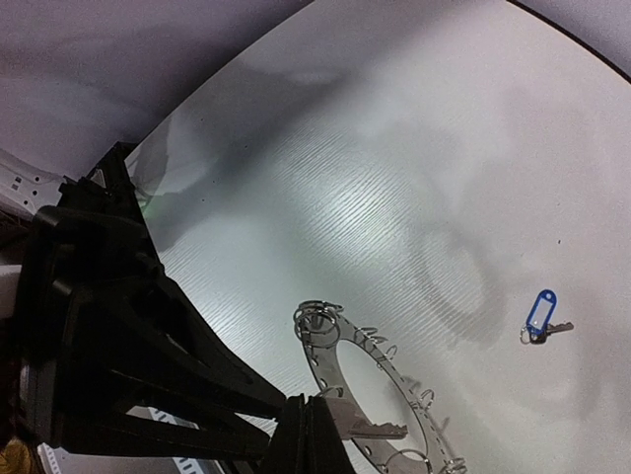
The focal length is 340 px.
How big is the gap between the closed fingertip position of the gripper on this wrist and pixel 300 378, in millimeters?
275

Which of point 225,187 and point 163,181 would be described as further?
point 163,181

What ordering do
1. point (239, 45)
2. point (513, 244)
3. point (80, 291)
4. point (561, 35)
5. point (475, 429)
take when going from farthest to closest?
point (239, 45)
point (561, 35)
point (513, 244)
point (475, 429)
point (80, 291)

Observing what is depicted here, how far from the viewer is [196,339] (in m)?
0.131

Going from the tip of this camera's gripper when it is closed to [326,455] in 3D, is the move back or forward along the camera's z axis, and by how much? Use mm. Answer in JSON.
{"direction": "back", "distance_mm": 31}

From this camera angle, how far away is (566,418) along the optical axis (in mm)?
238

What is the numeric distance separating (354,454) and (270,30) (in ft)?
2.377

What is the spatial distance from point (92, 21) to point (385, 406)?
683 millimetres

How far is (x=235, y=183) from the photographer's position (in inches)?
18.10

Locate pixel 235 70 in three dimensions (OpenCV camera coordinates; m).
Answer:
(-0.127, -0.298, 0.542)

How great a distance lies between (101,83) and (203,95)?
198 millimetres

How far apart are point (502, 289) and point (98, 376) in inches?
13.53

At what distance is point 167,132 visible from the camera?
1.818 ft

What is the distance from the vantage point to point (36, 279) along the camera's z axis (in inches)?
3.44

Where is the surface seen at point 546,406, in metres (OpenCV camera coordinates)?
(0.241, 0.168, 0.251)

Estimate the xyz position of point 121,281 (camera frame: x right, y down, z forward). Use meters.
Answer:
(-0.070, 0.017, 0.115)

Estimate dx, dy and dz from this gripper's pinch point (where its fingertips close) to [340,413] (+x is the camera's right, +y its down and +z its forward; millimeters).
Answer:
(12, 14, 22)

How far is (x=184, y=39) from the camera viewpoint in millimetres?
521

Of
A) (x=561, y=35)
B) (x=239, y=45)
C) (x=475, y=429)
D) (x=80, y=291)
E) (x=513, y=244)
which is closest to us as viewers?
(x=80, y=291)

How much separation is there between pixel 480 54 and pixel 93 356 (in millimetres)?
530

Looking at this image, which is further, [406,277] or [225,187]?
[225,187]

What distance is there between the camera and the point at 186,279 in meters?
0.440

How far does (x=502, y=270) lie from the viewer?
1.015ft

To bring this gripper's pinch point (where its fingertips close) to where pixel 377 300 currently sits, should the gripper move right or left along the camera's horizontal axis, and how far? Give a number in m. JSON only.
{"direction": "right", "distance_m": 0.074}

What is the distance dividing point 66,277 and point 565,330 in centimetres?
39.4

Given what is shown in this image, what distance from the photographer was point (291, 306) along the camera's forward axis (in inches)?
14.88

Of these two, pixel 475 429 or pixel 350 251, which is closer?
pixel 475 429
